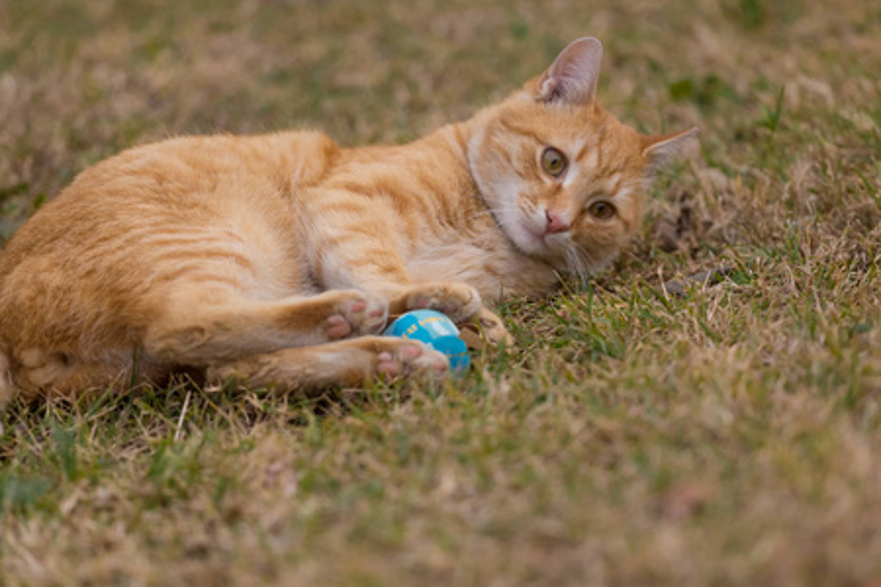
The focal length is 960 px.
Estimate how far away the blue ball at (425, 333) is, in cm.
293.0
